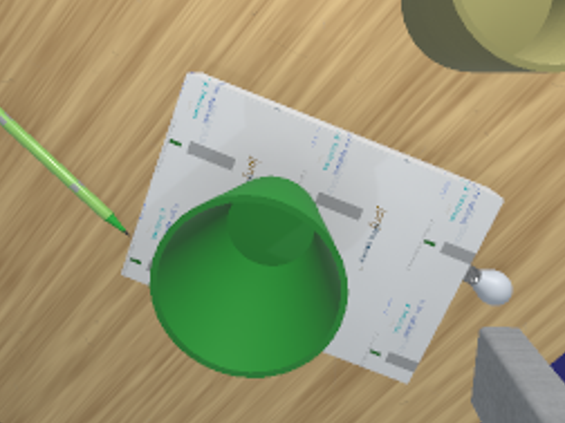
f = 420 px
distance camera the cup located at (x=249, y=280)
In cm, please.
25.0 centimeters
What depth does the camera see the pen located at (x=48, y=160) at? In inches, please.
11.1 inches
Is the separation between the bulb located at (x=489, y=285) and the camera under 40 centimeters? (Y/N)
Y
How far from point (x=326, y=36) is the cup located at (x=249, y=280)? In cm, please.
15.2 centimeters
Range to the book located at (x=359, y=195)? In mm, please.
249 millimeters
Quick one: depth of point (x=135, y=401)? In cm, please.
34.7 centimeters
